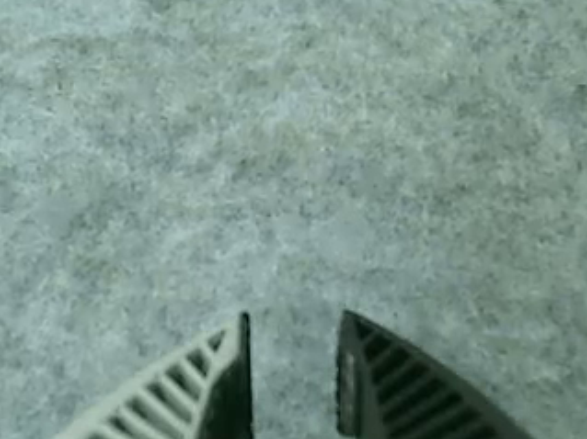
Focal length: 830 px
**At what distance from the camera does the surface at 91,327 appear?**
About 6.7 in

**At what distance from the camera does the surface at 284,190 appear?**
About 7.4 in

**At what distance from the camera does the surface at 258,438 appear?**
About 6.5 in

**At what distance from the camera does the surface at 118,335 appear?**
About 6.7 in

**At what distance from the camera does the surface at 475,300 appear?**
About 7.2 in

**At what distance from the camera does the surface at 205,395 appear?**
About 4.3 in

